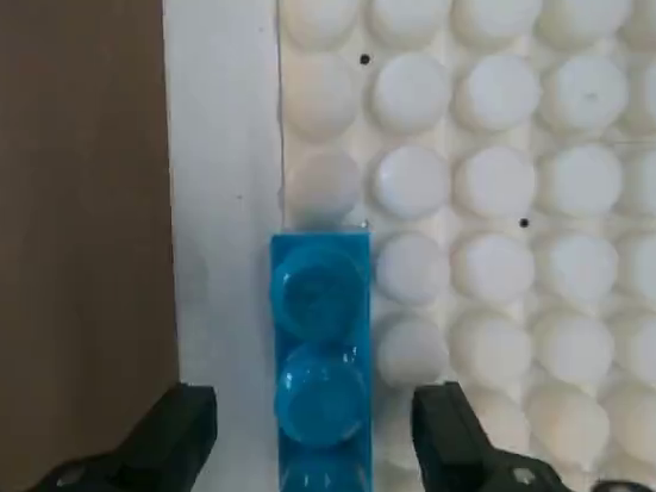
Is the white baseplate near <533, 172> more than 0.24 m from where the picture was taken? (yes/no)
No.
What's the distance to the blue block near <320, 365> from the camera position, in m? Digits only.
0.130
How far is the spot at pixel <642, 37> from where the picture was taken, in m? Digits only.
0.162
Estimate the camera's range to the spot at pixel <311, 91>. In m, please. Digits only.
0.160
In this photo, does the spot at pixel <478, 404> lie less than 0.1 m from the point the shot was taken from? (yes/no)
No.
